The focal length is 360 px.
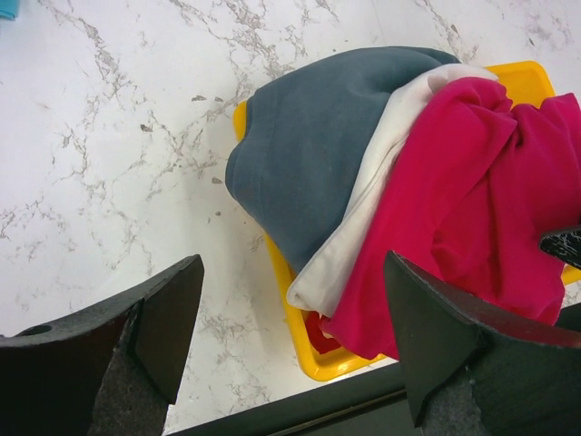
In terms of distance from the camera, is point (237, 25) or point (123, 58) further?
point (237, 25)

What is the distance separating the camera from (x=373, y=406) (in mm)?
347

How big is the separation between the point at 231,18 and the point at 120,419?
0.42m

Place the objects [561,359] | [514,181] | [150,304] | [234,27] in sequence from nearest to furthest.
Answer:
1. [561,359]
2. [150,304]
3. [514,181]
4. [234,27]

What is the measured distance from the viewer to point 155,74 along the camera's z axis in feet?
1.20

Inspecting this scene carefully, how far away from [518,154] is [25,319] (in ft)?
1.32

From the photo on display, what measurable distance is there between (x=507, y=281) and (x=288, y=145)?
0.19m

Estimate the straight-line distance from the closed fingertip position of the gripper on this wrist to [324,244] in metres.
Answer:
0.09

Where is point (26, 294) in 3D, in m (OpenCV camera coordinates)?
(-0.228, 0.064, 0.298)

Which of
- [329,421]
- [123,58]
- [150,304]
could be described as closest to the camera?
[150,304]

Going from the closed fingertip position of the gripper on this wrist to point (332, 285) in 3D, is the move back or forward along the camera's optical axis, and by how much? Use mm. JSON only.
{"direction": "forward", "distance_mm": 91}

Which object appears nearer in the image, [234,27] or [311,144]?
[311,144]

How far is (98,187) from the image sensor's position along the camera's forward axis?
32.9cm

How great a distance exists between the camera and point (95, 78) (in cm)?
35.0

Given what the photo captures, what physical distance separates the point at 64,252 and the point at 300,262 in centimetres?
21.6

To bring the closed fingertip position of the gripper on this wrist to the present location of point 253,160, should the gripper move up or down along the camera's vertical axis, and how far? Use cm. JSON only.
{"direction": "up", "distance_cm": 6.2}

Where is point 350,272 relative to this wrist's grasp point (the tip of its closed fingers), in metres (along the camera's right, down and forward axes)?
(0.038, 0.017, 0.086)

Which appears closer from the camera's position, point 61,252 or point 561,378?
point 561,378

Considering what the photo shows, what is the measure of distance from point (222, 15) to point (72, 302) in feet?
1.10

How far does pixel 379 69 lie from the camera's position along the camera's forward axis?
274 millimetres

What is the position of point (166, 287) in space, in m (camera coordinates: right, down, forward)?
(-0.039, 0.021, 0.107)

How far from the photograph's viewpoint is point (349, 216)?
22.7 cm

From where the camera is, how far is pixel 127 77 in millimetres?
357

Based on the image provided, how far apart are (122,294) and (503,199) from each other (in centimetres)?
24.2

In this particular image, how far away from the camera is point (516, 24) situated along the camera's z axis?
50.6 centimetres

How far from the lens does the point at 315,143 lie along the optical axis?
25.0 centimetres

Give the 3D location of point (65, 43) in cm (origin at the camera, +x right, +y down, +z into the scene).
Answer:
(-22.9, -17.5, 35.0)
